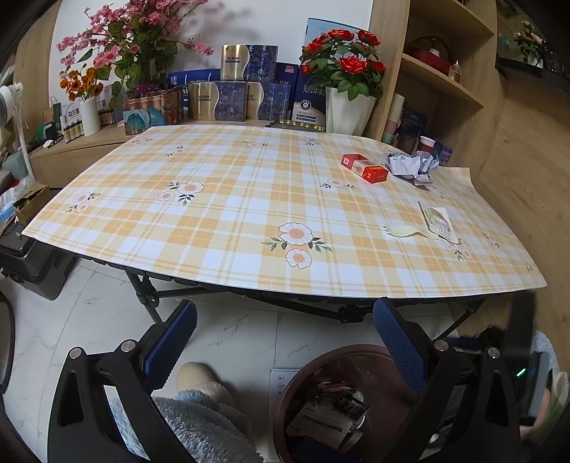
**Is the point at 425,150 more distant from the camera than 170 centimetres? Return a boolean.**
False

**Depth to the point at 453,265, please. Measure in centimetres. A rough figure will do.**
25 centimetres.

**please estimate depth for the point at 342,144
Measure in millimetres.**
586 millimetres.

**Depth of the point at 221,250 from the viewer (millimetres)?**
219 millimetres.

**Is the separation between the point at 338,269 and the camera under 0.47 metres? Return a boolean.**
True

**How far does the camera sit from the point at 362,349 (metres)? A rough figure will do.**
0.30 metres.

